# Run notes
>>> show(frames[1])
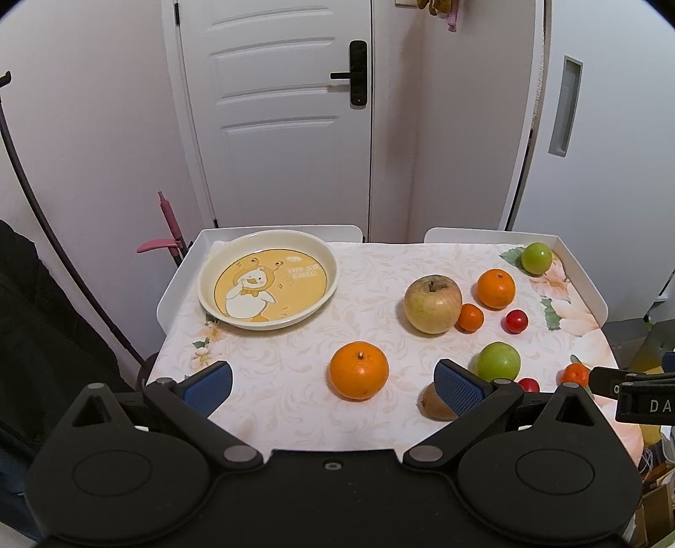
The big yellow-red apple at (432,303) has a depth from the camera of 34 cm.
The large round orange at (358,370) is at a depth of 29 cm.
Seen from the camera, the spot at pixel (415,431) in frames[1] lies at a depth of 28 cm.
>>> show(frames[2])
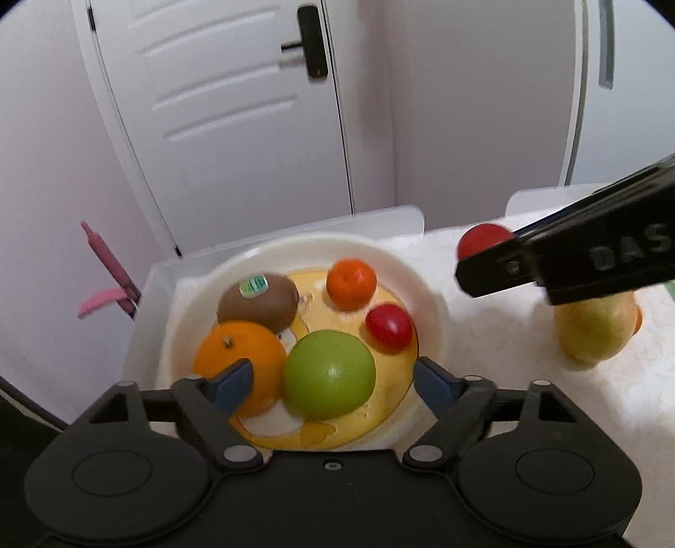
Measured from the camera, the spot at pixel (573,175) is 37 cm away.
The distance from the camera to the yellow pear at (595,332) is 15 cm.
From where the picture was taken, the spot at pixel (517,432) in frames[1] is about 6 cm away.
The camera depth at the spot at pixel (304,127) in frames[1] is 114 cm.
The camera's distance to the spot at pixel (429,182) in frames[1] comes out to 104 cm.
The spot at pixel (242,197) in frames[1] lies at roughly 137 cm from the camera.
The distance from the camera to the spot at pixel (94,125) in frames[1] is 60 cm.
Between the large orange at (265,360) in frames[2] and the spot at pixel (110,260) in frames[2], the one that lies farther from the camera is the spot at pixel (110,260) in frames[2].
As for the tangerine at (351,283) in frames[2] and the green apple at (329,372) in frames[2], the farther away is the tangerine.
